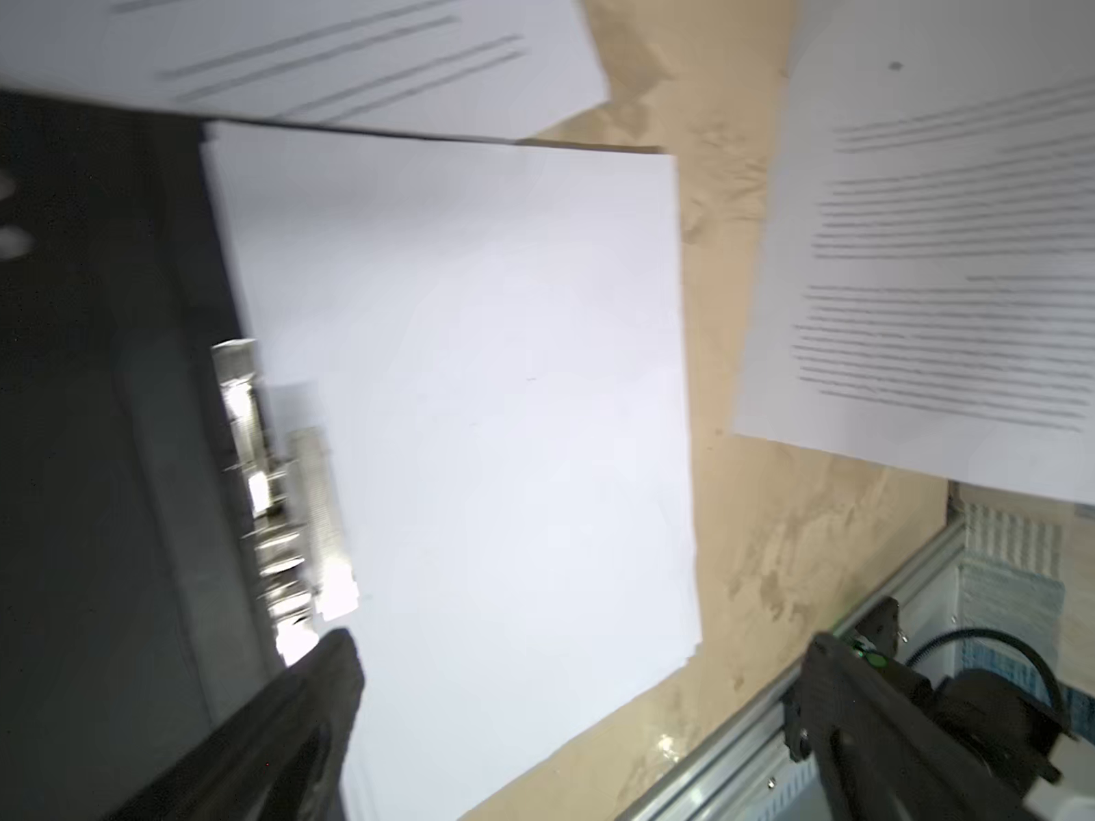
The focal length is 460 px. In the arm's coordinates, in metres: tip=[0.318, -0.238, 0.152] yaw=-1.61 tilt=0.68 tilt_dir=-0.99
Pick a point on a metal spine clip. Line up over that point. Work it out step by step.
Metal spine clip: pixel (277, 483)
Spot straight below the gripper: (425, 496)
Error right in the picture ≈ -0.055 m
Error up in the picture ≈ 0.014 m
Picture right, in the arm's axes = (cos(yaw), sin(yaw)) = (cos(-1.61), sin(-1.61)) = (-0.039, -0.999)
Picture up, in the arm's axes = (-sin(yaw), cos(yaw)) = (0.999, -0.039)
Move = error right × picture right + error up × picture up = -0.055 × (-0.039, -0.999) + 0.014 × (0.999, -0.039) = (0.016, 0.054) m
Target = tip + move = (0.318, -0.238) + (0.016, 0.054) = (0.334, -0.184) m
Distance to move = √(0.016² + 0.054²) = 0.056 m
Lined up already (within 0.02 m)? 0.056 ≥ 0.02, so no
